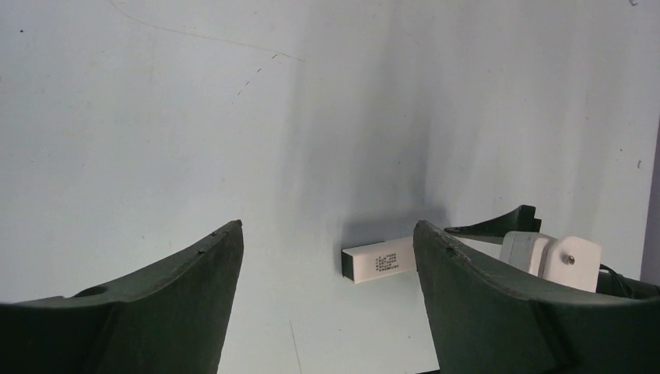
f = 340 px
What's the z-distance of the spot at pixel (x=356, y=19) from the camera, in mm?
Around 324 millimeters.

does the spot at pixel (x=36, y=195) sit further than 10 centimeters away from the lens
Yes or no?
yes

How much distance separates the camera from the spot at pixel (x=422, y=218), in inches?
I'd estimate 14.8 inches.

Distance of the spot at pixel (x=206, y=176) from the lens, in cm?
Its depth is about 27.0 centimeters.

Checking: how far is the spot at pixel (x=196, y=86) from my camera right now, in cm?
I'd say 26.3 centimeters.

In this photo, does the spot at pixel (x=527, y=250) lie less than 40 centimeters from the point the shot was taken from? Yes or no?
yes

